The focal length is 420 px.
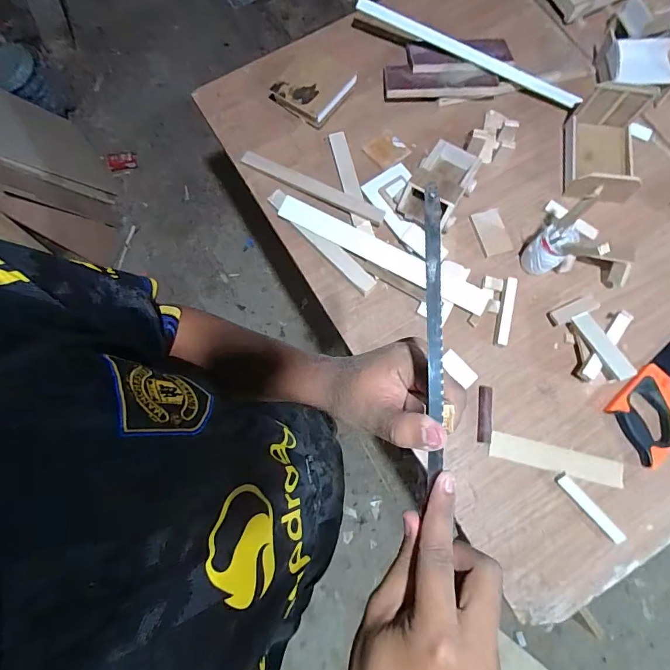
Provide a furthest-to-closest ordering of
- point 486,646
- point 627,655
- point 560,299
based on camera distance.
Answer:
point 627,655 > point 560,299 > point 486,646

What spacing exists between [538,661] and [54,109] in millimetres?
2439

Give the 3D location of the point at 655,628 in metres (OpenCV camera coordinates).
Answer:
(1.007, 0.924, 1.322)

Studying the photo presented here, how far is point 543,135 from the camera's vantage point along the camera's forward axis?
863 millimetres

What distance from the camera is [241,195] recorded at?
62.08 inches

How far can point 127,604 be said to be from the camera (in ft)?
0.676

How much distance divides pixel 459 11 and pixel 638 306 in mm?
731

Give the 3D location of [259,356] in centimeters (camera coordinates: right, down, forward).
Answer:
(-6.6, 1.9, 36.9)

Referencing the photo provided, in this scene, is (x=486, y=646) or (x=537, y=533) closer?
(x=486, y=646)

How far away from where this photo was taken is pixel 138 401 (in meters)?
0.245

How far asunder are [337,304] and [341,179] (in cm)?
25.5

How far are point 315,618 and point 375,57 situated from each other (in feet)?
5.017

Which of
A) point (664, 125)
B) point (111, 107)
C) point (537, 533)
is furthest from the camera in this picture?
point (111, 107)

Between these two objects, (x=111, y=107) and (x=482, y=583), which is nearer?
(x=482, y=583)

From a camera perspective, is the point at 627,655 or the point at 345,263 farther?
the point at 627,655

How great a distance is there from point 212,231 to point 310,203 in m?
0.861

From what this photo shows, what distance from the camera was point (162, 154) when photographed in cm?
161.4

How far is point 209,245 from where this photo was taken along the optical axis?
155.8 centimetres

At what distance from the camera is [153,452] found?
0.238 m

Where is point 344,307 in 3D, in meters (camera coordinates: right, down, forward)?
(0.018, -0.052, 0.800)

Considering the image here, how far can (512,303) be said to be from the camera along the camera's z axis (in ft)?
2.499

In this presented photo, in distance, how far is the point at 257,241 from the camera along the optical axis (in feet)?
5.051

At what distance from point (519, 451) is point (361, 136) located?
2.226 feet
